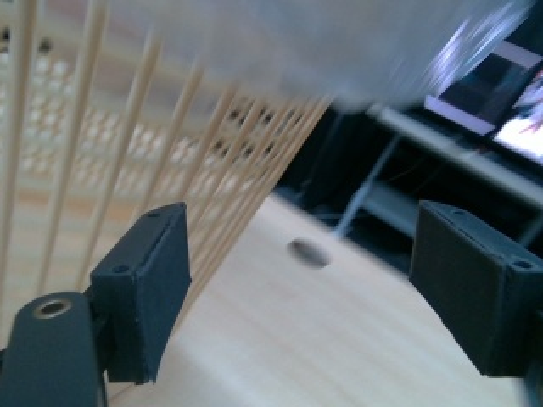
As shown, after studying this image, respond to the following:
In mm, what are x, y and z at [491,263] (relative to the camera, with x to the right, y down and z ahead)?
(43, 12, 71)

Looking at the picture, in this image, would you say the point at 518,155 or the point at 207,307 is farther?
the point at 518,155

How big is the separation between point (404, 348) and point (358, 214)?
5.786 ft

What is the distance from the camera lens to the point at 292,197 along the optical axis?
2217 millimetres

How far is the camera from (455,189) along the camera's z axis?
5.886ft

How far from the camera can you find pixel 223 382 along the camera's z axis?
234mm

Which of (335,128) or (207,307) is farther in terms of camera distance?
(335,128)

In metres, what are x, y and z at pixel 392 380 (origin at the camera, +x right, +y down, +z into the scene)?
(0.099, 0.145, 0.301)

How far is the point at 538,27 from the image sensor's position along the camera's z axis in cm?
162.4

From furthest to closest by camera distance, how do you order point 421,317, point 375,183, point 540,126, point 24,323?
point 375,183 > point 540,126 > point 421,317 > point 24,323

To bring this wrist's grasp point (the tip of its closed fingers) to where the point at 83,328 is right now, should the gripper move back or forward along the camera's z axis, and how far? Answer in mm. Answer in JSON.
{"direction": "back", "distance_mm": 56}

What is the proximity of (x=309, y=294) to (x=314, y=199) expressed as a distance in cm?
184.3

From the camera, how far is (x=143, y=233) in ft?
0.266

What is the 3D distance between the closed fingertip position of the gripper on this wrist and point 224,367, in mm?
172

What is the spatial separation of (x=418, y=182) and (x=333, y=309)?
65.78 inches

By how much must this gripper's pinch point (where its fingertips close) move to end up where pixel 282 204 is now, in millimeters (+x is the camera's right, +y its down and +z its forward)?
(7, -5, 397)

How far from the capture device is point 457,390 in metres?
0.325

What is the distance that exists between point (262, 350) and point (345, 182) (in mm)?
1872

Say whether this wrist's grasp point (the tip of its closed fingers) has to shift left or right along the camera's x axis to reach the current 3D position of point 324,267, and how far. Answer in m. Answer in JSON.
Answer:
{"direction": "right", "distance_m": 0.051}

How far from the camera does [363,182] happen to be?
2.028 meters

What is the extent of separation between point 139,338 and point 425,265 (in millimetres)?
72

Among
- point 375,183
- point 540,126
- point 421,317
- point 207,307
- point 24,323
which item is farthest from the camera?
point 375,183

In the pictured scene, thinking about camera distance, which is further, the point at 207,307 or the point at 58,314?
the point at 207,307

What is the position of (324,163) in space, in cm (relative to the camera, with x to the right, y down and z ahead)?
(30.5, -22.8, 210.9)

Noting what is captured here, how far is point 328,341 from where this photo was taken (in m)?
0.309

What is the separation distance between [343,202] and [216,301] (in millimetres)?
1877

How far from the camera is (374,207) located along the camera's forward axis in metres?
1.910
